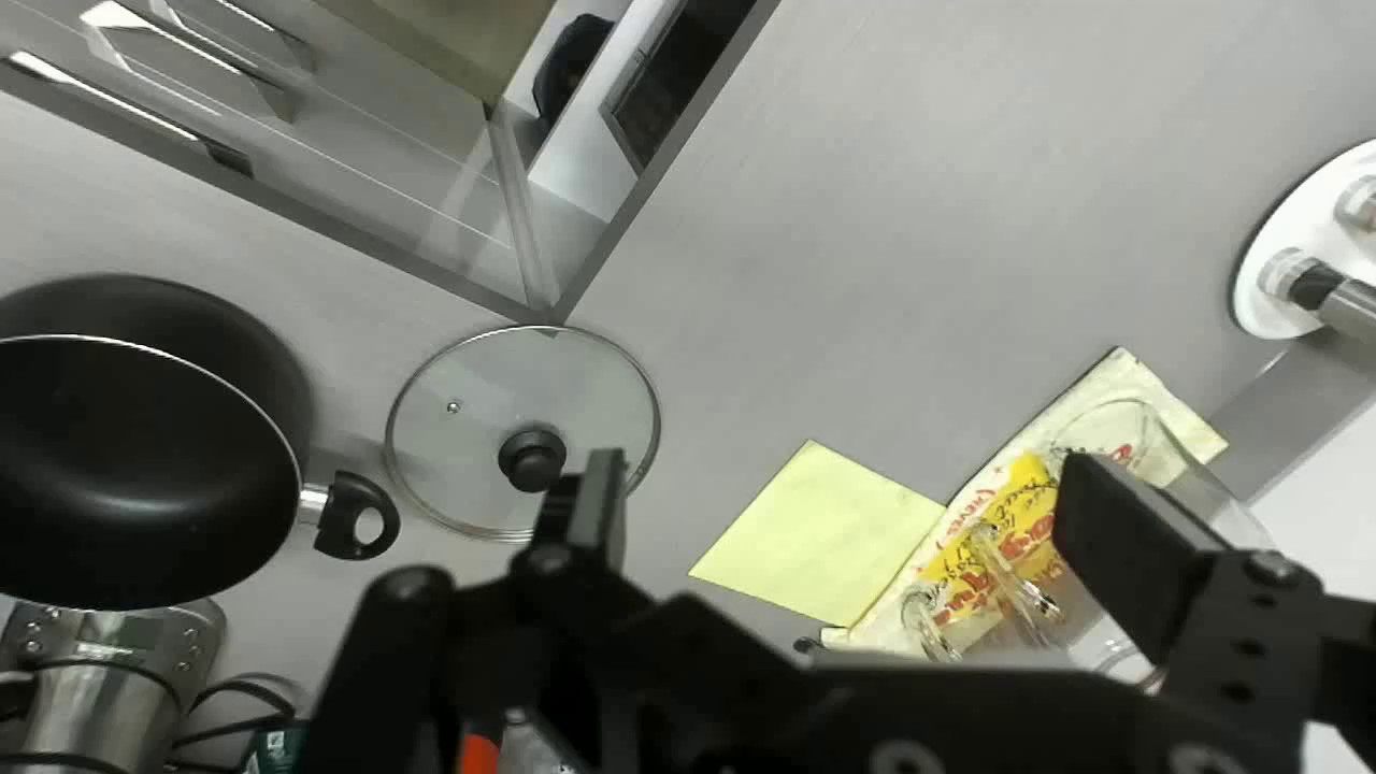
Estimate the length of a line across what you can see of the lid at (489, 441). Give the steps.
Real size ≈ 24.3 cm
Edges: (398, 484), (641, 371)
Size in pixels = √((641 − 398)² + (484 − 371)²) = 268 px
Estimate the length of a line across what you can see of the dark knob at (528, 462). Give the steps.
Real size ≈ 5.7 cm
Edges: (510, 481), (556, 435)
Size in pixels = √((556 − 510)² + (481 − 435)²) = 65 px
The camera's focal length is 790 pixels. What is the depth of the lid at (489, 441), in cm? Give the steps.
Depth = focal length × real size / size in pixels = 790 × 24.3 / 268 = 71.6 cm
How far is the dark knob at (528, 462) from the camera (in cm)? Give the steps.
Depth = focal length × real size / size in pixels = 790 × 5.7 / 65 = 69.3 cm
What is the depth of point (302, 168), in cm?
69.4
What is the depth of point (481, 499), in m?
0.750
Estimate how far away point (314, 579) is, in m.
0.761
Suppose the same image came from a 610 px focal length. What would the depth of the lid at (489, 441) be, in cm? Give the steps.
Depth = focal length × real size / size in pixels = 610 × 24.3 / 268 = 55.3 cm
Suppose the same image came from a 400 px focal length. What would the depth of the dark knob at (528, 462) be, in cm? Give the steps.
Depth = focal length × real size / size in pixels = 400 × 5.7 / 65 = 35.1 cm
